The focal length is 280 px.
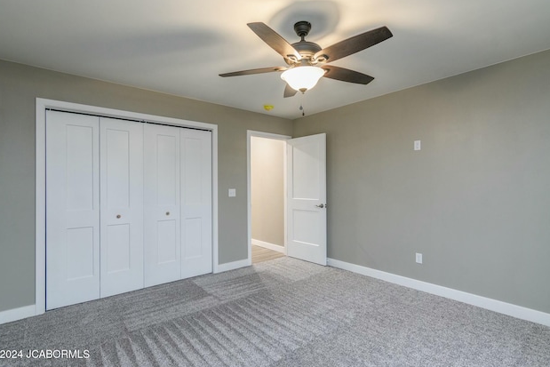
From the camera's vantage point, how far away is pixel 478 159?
2.97 meters

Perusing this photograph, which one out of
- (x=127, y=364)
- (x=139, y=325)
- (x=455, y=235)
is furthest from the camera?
(x=455, y=235)

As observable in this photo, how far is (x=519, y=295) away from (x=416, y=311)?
957 mm

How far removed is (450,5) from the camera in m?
1.89

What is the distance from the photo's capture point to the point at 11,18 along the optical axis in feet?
6.53

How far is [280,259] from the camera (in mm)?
4770

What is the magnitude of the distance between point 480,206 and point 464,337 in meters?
1.33

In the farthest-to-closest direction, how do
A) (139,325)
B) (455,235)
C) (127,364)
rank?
(455,235) → (139,325) → (127,364)

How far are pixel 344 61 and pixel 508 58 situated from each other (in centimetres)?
158

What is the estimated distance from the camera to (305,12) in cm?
194

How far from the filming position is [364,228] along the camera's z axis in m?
4.01

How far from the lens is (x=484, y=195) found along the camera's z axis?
294 centimetres

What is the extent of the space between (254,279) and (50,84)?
3.22 m

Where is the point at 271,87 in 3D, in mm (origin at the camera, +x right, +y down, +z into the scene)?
(-43, -1156, 3383)

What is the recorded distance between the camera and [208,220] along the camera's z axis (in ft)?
13.4

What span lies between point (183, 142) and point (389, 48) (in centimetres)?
273

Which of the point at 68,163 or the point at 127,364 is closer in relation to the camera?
the point at 127,364

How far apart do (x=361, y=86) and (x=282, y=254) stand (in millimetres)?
3156

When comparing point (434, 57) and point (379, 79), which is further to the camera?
point (379, 79)

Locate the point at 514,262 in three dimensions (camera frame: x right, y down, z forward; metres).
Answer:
(2.34, 0.77, 2.76)

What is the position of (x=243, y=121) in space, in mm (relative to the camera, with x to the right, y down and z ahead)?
(-501, -974, 4403)

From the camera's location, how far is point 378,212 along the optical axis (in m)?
3.84

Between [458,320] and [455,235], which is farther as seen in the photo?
[455,235]
